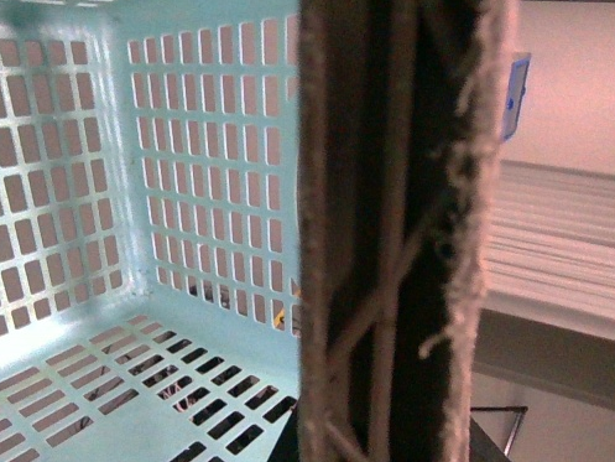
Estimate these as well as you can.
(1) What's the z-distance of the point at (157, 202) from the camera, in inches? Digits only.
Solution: 13.6
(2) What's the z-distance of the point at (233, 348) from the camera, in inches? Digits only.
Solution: 12.9
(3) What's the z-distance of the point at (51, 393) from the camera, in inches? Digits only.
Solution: 11.6
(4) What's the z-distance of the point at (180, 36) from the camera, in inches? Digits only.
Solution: 11.3
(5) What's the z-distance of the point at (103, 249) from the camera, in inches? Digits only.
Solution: 13.5
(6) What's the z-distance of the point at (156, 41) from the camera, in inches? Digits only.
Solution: 11.7
